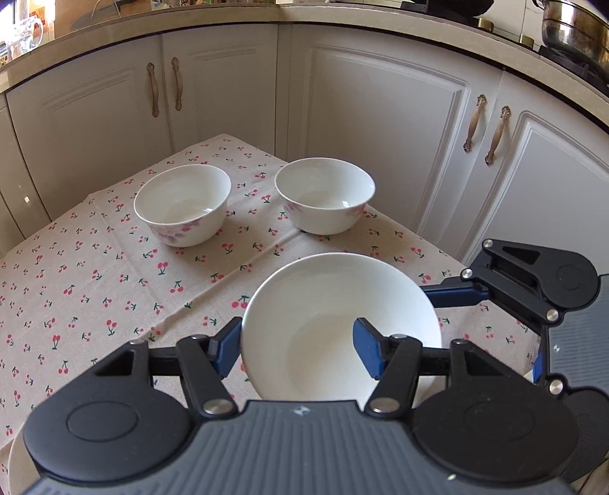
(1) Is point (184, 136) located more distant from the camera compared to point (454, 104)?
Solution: yes
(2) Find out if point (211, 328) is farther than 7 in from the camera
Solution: yes
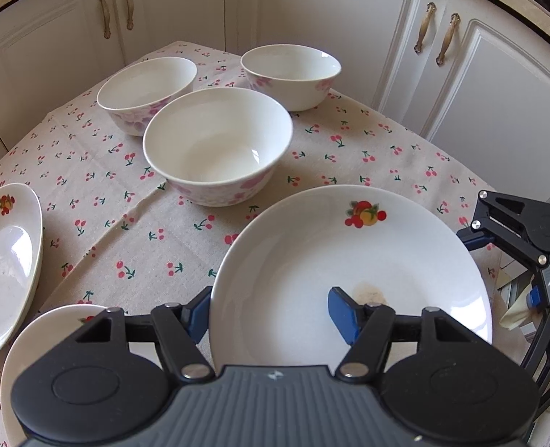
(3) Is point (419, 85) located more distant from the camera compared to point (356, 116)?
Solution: yes
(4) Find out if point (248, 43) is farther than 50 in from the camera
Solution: no
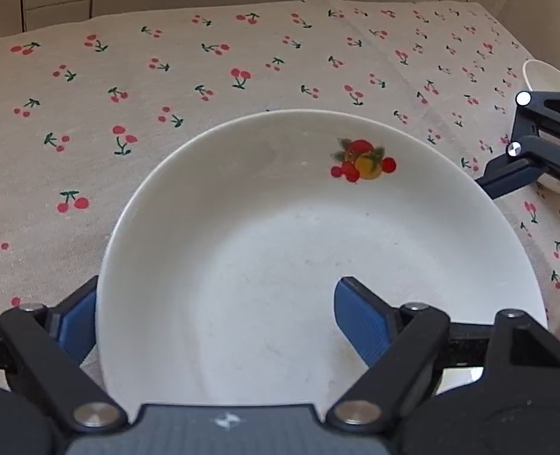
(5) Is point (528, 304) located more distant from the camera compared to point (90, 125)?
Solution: no
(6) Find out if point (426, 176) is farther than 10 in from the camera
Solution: no
